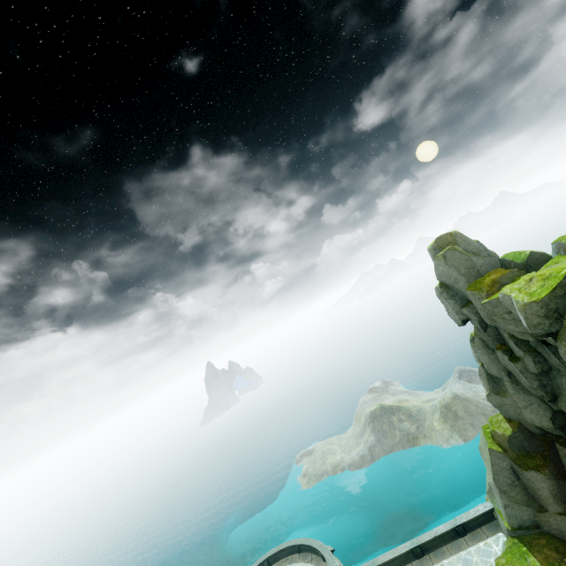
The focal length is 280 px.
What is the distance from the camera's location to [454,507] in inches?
1618

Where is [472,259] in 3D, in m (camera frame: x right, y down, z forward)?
(12.10, -1.49, 18.05)

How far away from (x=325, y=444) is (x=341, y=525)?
21928 mm

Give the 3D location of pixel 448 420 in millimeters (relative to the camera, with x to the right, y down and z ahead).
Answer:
(29608, 24555, 50531)

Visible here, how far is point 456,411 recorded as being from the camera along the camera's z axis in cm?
5031

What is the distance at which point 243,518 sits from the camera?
225 feet

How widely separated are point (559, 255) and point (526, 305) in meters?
4.56

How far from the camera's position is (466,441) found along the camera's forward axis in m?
46.4

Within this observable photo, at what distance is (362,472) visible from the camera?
54188 millimetres

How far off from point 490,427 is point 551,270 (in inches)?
594

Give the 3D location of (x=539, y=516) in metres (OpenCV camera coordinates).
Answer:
(16.98, 15.45, 18.77)

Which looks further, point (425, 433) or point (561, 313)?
point (425, 433)

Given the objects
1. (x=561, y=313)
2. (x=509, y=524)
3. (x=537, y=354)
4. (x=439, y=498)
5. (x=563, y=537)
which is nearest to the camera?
(x=561, y=313)

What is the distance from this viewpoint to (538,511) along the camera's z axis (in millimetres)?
18812

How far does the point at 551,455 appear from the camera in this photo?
19031 millimetres

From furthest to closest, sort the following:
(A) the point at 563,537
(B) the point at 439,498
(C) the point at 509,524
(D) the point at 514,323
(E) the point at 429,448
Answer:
(E) the point at 429,448
(B) the point at 439,498
(C) the point at 509,524
(A) the point at 563,537
(D) the point at 514,323

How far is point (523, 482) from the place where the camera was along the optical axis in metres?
19.4

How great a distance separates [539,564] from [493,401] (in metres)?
8.96

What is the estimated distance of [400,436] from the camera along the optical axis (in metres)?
54.7

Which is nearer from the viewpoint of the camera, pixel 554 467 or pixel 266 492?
pixel 554 467

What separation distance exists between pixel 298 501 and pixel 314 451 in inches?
518

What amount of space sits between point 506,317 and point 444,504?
4342 centimetres

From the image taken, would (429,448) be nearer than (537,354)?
No
